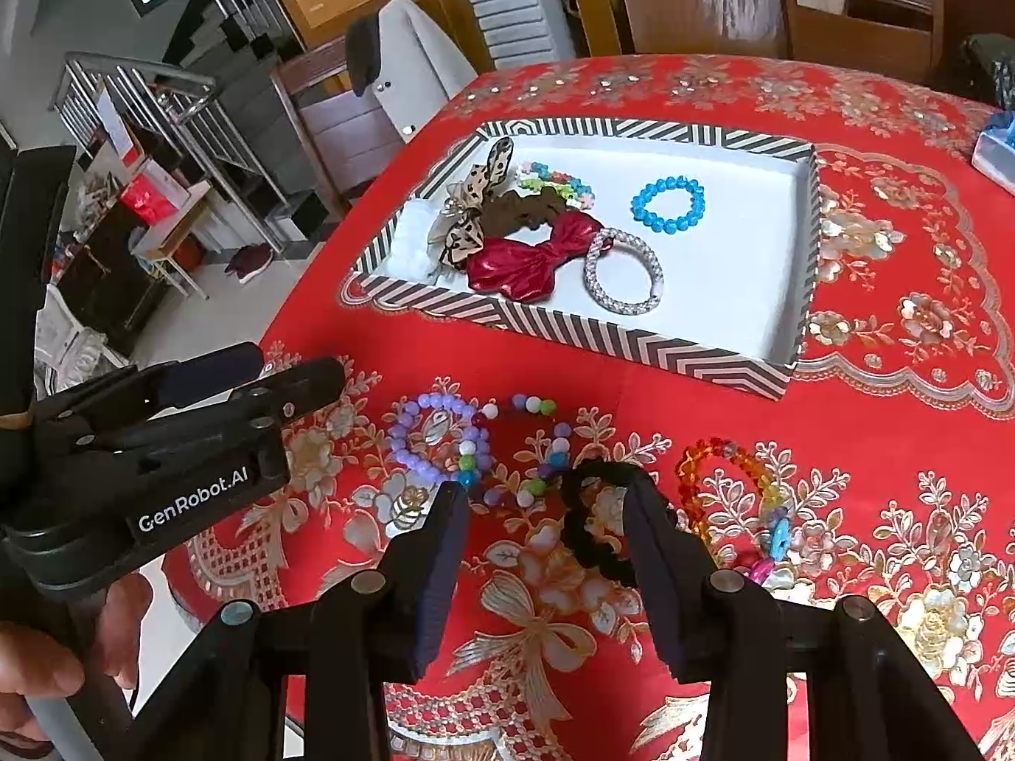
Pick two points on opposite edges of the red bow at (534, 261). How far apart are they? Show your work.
Real size ≈ 8.8 cm
Opposite edges: (470, 284), (590, 242)
Size in the image = √((590 - 470)² + (284 - 242)²) = 127 px
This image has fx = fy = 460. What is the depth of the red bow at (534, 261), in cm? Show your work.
Distance from the camera = focal length · real size / size in the image = 460 · 8.8 / 127 = 31.9 cm
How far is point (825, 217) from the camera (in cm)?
29.0
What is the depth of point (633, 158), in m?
0.374
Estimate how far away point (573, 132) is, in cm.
38.9
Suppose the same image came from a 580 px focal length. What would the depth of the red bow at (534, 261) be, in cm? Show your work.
Distance from the camera = focal length · real size / size in the image = 580 · 8.8 / 127 = 40.2 cm
